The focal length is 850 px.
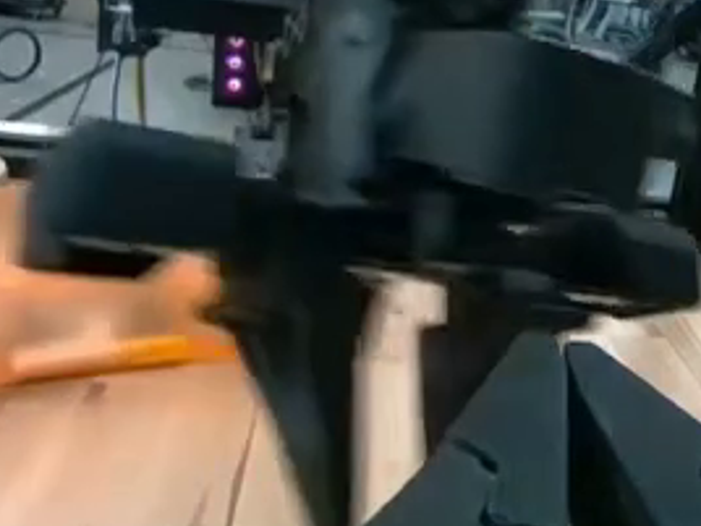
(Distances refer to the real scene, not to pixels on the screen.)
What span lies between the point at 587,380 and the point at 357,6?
0.14 m

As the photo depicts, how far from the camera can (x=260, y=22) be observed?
1.01 m

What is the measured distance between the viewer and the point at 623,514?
0.236 feet

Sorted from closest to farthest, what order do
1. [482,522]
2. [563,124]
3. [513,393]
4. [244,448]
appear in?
[482,522] < [513,393] < [563,124] < [244,448]

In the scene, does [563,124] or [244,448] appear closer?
[563,124]

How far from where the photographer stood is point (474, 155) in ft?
0.57

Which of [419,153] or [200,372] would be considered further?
[200,372]

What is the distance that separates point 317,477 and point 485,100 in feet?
0.34

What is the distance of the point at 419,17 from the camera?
200mm

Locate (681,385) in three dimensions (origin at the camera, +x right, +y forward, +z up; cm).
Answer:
(20.4, 49.9, -7.6)

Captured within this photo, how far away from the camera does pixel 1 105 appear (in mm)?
3257

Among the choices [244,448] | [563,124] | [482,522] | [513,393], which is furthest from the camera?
[244,448]

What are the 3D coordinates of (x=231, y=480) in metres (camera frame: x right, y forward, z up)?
(-0.049, 0.385, -0.094)

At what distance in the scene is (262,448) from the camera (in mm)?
412

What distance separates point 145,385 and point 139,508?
10.5 centimetres

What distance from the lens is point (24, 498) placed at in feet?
1.19

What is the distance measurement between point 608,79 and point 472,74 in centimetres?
2.9

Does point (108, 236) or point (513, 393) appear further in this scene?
point (108, 236)

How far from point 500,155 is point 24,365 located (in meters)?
0.35

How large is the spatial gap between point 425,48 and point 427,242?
44mm

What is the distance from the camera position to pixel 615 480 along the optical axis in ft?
0.24

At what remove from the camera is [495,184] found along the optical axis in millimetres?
172

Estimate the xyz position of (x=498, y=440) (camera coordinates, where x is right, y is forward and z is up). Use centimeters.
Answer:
(1.3, 7.5, -1.6)
